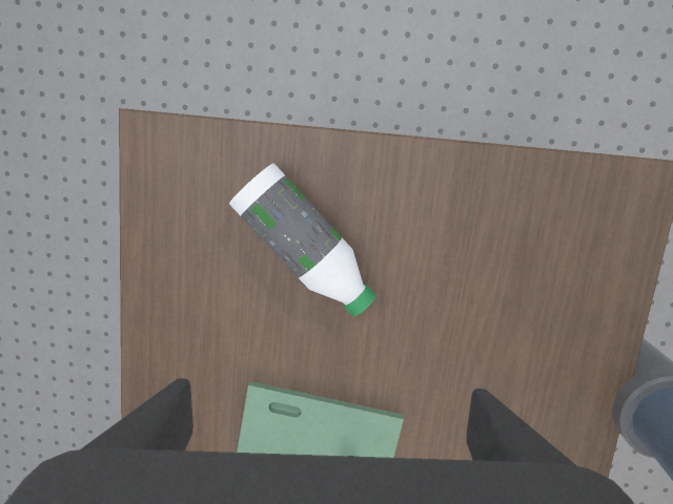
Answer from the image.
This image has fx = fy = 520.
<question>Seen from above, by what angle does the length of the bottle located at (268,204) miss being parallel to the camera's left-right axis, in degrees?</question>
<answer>About 48°</answer>
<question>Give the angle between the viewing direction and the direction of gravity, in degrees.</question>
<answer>About 14°</answer>
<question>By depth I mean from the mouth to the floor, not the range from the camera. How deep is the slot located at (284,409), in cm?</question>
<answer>About 0.7 cm</answer>
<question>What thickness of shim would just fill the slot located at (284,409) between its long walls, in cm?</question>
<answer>About 1.3 cm</answer>
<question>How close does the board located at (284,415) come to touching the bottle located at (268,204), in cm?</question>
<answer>About 10.8 cm</answer>
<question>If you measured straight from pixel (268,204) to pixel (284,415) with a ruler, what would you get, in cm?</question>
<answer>About 23.3 cm</answer>
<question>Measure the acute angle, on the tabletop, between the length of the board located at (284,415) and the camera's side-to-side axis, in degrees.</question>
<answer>About 11°</answer>
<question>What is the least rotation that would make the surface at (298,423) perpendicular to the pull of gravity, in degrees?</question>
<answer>About 0°</answer>
